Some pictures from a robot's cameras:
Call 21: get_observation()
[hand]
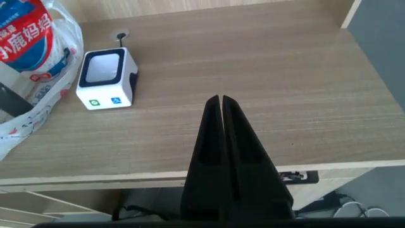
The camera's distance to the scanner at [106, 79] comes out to 41 cm.
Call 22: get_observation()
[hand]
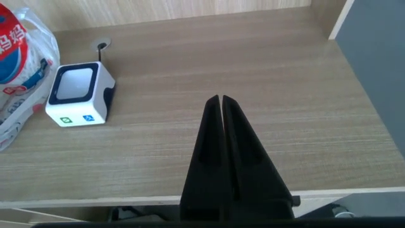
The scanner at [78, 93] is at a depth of 39 cm.
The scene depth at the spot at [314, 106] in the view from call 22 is 41 cm.
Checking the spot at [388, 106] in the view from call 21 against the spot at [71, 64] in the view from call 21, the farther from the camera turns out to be the spot at [71, 64] in the view from call 21.
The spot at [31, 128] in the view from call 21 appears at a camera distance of 41 cm.
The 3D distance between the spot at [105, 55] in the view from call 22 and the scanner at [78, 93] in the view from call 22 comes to 19 cm.
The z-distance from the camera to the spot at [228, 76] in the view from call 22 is 46 cm.
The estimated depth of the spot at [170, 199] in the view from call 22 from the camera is 34 cm.
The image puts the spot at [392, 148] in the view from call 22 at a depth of 35 cm.
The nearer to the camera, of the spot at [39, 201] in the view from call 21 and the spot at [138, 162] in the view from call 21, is the spot at [138, 162] in the view from call 21.
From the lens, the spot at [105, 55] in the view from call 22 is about 54 cm away.
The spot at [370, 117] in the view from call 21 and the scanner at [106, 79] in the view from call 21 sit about 51 cm from each other.
